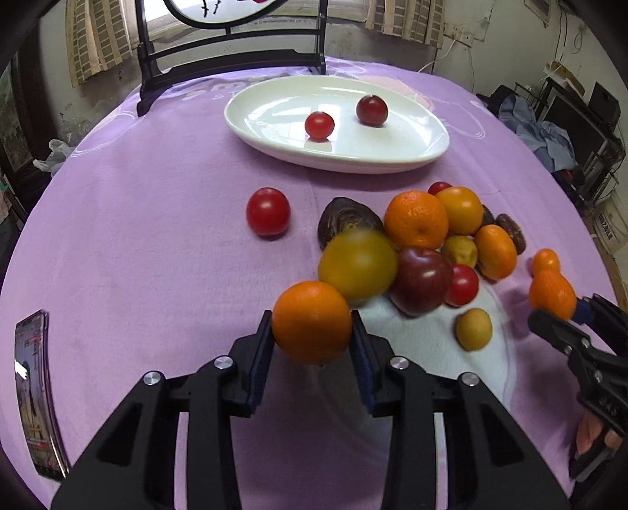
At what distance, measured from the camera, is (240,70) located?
34.3 cm

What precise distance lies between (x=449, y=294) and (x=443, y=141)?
6.80 inches

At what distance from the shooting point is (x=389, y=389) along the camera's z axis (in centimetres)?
6.9

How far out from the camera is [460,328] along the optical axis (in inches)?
4.91

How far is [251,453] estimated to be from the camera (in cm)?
9.4

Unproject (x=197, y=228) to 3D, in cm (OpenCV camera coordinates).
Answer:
(-8.6, -2.2, 16.7)

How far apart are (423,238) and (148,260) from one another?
19.1cm

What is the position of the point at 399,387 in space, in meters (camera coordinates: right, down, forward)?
(0.030, 0.044, 0.069)

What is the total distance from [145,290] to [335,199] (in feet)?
0.48

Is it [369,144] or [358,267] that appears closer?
[358,267]

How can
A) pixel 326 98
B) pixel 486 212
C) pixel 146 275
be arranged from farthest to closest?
pixel 326 98 > pixel 486 212 > pixel 146 275

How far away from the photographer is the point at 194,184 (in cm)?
19.3

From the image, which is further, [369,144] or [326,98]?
[326,98]

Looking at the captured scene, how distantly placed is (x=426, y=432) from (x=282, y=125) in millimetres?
285

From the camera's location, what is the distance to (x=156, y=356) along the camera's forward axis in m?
0.12

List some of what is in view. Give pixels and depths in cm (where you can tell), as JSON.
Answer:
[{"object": "smooth orange", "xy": [311, 321], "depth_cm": 9.6}, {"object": "white dish", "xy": [392, 157]}, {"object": "matt purple cloth", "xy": [157, 243], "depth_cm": 15.8}, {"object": "tomato", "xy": [267, 211], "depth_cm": 15.0}, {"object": "desk", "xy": [118, 204], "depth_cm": 17.6}, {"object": "white plate", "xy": [428, 157], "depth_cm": 17.5}]

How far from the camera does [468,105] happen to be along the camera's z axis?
1.194ft

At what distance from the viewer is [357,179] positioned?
205 mm
